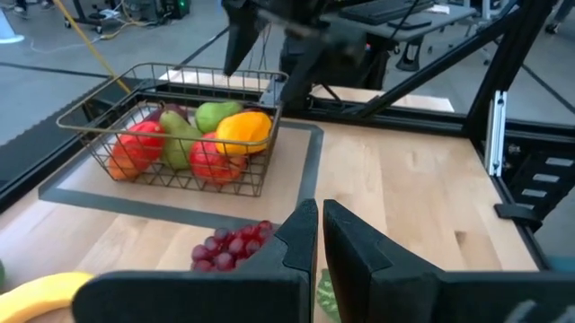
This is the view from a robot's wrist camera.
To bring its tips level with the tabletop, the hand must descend 24 centimetres.
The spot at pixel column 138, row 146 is 7 centimetres above the tabletop.
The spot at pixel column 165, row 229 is 0 centimetres above the tabletop.
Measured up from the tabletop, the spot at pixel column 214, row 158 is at 7 centimetres.
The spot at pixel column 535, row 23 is 22 centimetres above the tabletop.
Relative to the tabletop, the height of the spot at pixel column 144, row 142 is 8 centimetres.
